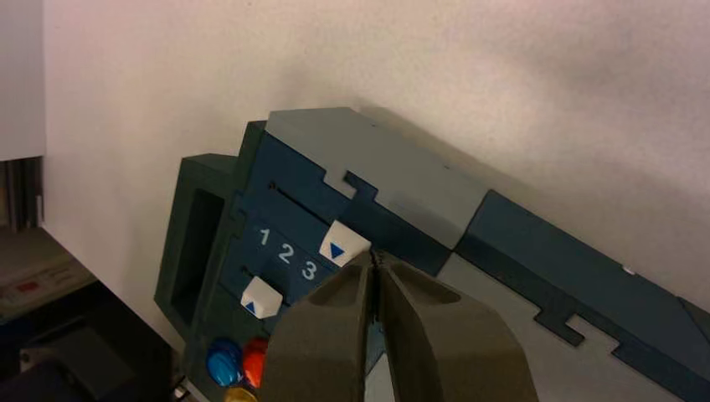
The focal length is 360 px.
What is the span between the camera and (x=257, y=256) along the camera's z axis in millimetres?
187

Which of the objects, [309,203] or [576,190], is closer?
[309,203]

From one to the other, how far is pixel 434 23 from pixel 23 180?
53.1 centimetres

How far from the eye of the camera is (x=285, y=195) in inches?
6.62

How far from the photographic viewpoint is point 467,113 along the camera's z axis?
20.3 centimetres

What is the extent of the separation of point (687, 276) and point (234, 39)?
0.313 m

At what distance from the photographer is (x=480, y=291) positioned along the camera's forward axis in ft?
0.447

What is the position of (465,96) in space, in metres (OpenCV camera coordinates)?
(0.066, -0.060, 0.201)

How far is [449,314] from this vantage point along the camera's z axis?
8.1 cm

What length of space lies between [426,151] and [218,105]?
0.177 meters

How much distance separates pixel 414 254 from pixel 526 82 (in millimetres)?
115

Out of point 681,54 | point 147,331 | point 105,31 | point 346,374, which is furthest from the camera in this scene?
point 147,331

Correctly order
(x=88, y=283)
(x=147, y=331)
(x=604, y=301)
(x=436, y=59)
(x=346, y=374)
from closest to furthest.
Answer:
(x=346, y=374) → (x=604, y=301) → (x=436, y=59) → (x=147, y=331) → (x=88, y=283)

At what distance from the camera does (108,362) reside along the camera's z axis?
0.302 meters

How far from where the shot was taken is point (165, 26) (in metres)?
0.295

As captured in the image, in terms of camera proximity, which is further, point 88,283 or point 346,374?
point 88,283

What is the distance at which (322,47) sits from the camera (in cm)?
23.4

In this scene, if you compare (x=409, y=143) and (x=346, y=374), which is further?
(x=409, y=143)

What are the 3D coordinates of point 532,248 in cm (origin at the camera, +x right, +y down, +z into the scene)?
(7.4, 1.8, 14.4)

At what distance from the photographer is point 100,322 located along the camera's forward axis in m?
0.336

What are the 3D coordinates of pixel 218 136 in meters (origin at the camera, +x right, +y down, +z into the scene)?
(-0.109, -0.055, 0.297)

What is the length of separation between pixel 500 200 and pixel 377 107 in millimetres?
95

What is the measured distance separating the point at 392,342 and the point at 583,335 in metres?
0.069
